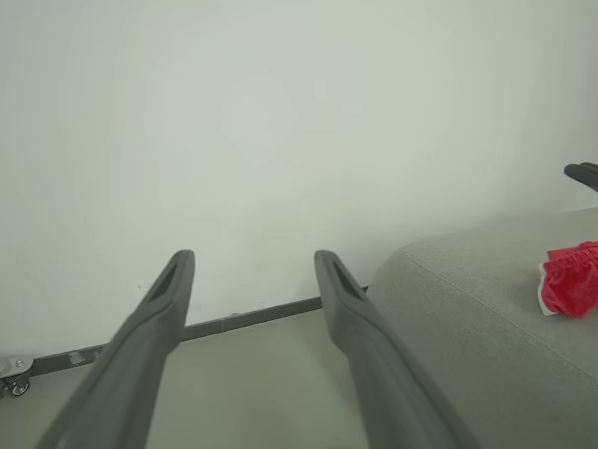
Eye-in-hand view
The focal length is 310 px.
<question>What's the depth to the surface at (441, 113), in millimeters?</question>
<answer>~901mm.</answer>
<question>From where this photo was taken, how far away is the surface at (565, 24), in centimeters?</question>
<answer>~98.6cm.</answer>
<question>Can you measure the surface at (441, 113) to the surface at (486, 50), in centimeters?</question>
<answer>~20.5cm.</answer>
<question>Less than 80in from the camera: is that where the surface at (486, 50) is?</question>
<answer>Yes.</answer>
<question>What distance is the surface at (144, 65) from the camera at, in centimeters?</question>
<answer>~52.7cm.</answer>
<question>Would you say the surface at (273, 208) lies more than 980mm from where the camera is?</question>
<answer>No.</answer>
